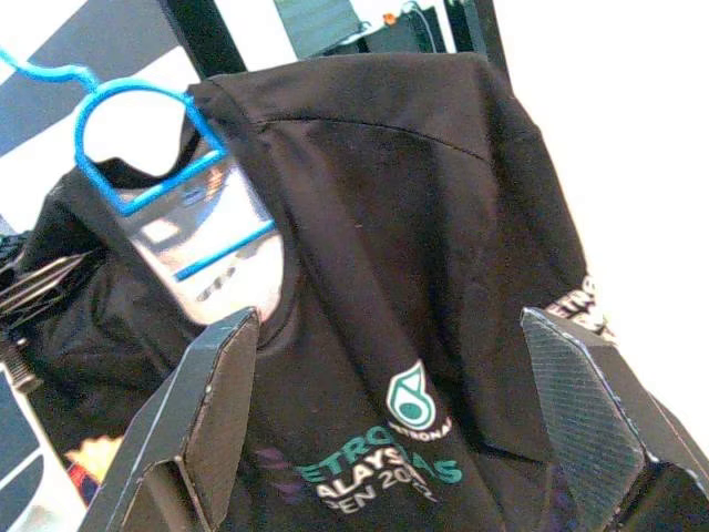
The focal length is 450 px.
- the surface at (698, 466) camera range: 6.5cm
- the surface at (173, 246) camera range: 28.1cm
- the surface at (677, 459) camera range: 6.6cm
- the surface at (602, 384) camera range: 7.8cm
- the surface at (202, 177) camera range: 26.6cm
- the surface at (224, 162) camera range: 26.0cm
